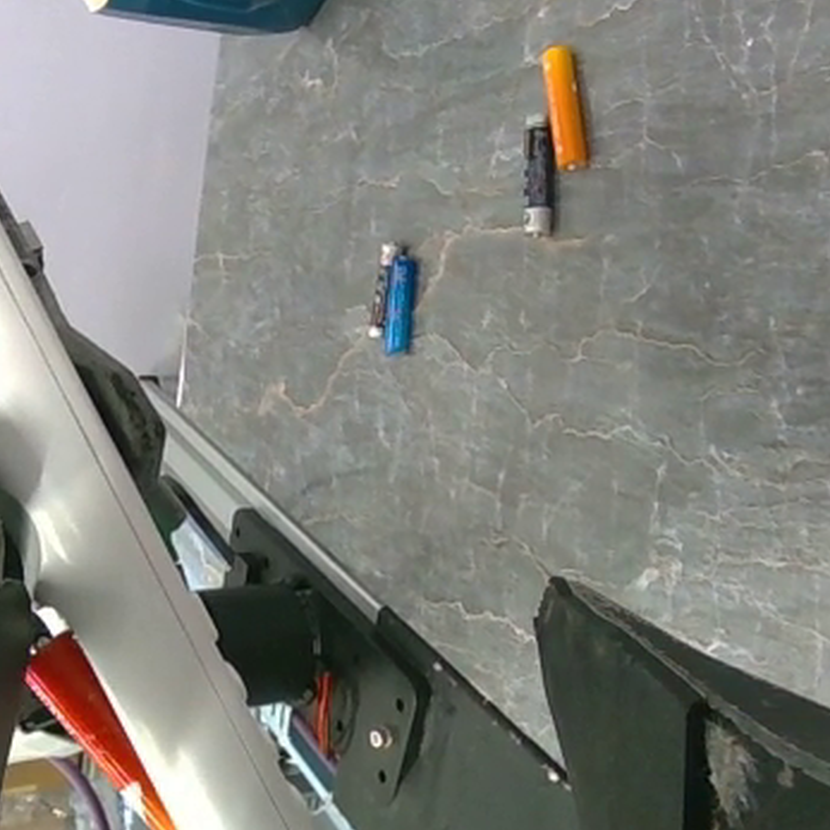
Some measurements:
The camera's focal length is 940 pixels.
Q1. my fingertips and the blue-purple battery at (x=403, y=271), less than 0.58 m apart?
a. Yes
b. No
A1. a

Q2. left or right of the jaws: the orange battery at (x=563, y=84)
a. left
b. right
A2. b

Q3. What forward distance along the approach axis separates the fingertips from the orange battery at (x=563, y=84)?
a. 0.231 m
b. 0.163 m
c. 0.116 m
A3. a

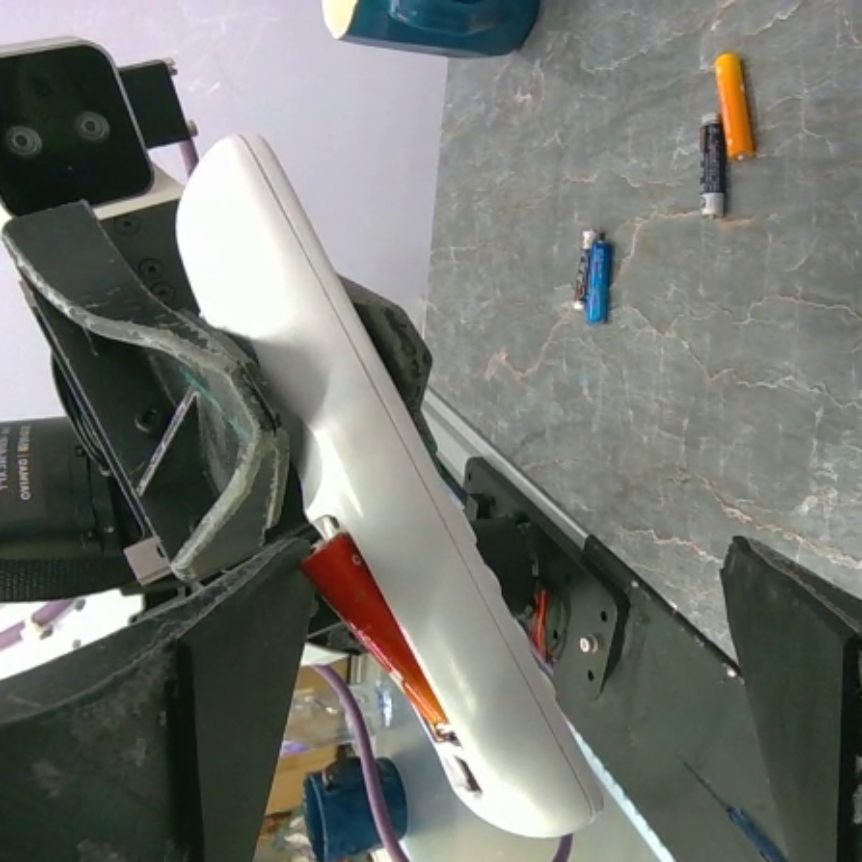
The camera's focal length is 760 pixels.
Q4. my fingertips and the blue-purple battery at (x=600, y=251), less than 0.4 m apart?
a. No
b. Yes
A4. b

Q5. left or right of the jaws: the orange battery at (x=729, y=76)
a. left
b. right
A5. b

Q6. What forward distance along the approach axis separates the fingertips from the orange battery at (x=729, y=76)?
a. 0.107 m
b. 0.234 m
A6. b

